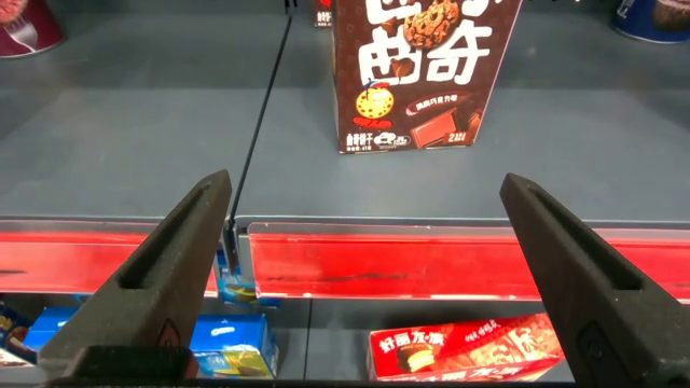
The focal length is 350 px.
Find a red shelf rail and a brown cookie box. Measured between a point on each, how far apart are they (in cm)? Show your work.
Red shelf rail: at (377, 264), depth ≈ 20.1 cm
Brown cookie box: at (426, 70), depth ≈ 19.4 cm
Gap in the image plane ≈ 11.2 cm
Depth gap = 20.1 - 19.4 = 0.7 cm
Distance = √(gap in the image plane² + depth gap²) = √(11.2² + 0.7²) = 11.2 cm
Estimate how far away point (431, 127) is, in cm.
22.3
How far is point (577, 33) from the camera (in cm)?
33.8
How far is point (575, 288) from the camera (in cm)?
8.3
